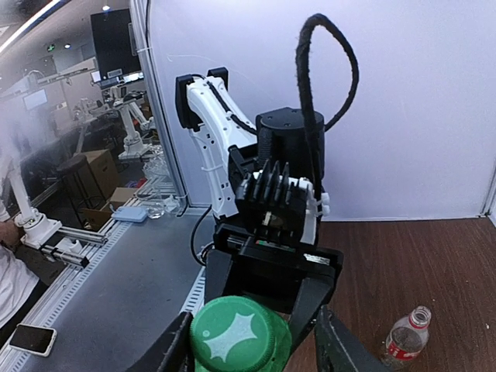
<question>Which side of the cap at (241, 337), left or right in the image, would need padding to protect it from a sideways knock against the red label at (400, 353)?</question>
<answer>right</answer>
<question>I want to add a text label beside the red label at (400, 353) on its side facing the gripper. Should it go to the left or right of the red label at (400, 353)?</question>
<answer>left</answer>
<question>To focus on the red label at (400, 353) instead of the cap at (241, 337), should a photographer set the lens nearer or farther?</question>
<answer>farther</answer>
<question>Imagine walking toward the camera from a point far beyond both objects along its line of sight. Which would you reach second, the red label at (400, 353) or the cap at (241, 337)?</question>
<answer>the cap</answer>
